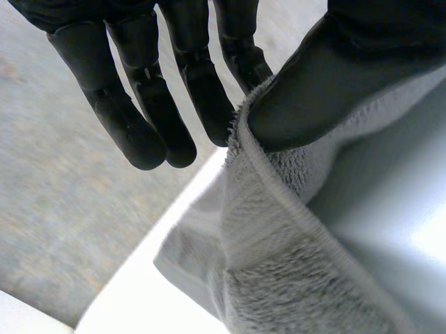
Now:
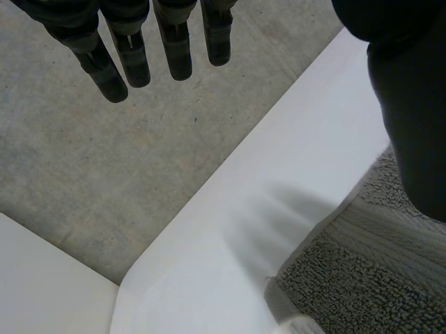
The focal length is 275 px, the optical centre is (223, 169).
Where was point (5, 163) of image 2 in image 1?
out of view
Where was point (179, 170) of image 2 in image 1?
[135, 209]
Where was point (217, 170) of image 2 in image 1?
[171, 206]
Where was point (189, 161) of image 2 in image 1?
[145, 199]
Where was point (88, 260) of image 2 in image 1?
[42, 305]
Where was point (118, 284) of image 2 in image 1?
[74, 327]
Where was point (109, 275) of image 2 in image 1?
[64, 319]
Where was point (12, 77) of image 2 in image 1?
out of view
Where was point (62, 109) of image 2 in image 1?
[19, 157]
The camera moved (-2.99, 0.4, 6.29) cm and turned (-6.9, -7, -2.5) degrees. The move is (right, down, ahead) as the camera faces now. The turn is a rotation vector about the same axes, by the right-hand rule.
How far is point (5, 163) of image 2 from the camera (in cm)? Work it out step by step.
Match in image 1: out of view, so can't triangulate
Depth ≈ 47.6 cm
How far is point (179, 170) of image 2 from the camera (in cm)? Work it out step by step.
Match in image 1: (135, 209)
Lens distortion: small
With the camera's turn undone = (135, 209) rotated by (6.9, 7, 2.5) degrees = (171, 172)
Shift in x = 171 − 179 = -8 px, too small to triangulate
Depth ≈ 55.2 cm
